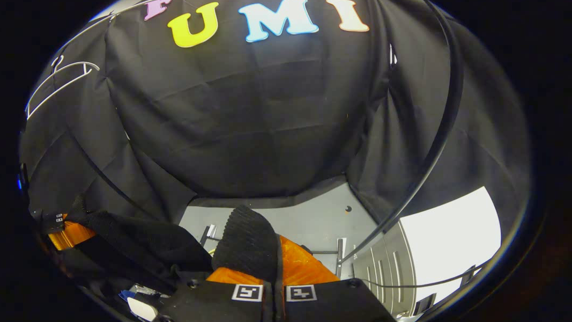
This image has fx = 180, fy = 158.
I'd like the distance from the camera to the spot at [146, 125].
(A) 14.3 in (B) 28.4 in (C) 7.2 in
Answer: (B)
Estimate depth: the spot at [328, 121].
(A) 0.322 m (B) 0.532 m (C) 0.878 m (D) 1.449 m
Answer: (C)
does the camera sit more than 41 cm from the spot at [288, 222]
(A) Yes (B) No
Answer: (A)
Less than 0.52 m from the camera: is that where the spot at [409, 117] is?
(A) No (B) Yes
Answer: (A)
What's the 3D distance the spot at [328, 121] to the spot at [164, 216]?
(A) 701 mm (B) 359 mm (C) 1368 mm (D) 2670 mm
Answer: (C)
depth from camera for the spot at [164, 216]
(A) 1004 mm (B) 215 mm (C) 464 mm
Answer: (A)
